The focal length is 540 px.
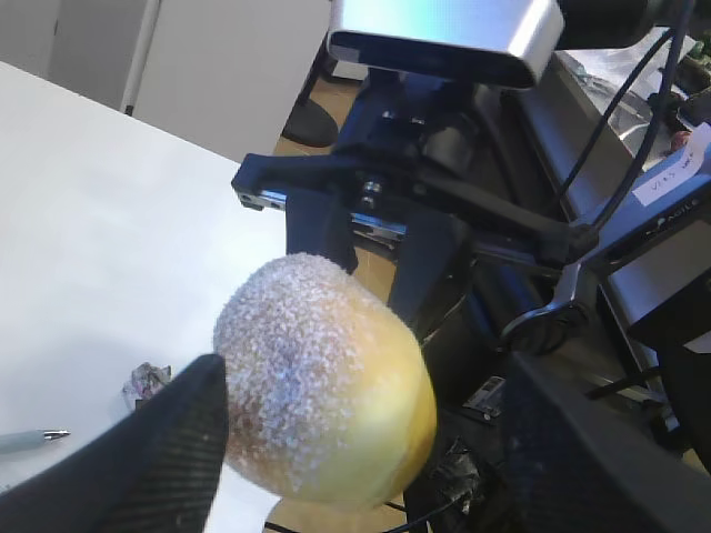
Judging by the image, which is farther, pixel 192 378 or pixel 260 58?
pixel 260 58

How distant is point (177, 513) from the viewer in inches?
3.54

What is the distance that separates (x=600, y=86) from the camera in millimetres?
1625

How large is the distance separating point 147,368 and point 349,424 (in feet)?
1.189

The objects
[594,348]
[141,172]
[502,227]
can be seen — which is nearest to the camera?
[502,227]

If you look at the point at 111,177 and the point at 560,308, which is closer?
the point at 560,308

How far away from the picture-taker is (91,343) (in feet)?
1.428

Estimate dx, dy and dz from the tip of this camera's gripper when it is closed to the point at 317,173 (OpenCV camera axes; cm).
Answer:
(-1.7, -6.1, 9.2)

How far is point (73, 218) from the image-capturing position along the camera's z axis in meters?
0.522

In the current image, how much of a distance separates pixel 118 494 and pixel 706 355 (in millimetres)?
1923

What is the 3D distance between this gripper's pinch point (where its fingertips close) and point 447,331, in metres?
0.390

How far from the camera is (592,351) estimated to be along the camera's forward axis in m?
2.048

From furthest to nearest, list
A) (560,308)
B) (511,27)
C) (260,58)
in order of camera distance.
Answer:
(260,58) → (560,308) → (511,27)

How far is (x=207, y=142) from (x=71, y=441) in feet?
4.372

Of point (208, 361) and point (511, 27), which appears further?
point (511, 27)

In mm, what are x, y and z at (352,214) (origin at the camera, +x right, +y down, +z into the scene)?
(-1, -13, 215)

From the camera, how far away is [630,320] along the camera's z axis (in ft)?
6.278

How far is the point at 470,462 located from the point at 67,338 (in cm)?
35.0

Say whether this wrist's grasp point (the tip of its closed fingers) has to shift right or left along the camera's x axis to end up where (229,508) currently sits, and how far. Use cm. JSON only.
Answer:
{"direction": "left", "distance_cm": 9.2}

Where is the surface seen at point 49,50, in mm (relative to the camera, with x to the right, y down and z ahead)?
(-873, -563, 1569)

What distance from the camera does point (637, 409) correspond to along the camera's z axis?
1.953 metres

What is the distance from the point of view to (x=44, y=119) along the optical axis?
0.608 metres

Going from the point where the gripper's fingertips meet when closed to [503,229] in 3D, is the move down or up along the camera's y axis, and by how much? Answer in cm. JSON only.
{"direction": "up", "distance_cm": 3.9}

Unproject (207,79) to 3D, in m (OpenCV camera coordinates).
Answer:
(-0.401, -0.455, 1.477)

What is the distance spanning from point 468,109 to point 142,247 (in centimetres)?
41.6

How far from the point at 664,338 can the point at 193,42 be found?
5.082 feet

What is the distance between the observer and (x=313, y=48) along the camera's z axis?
4.847ft
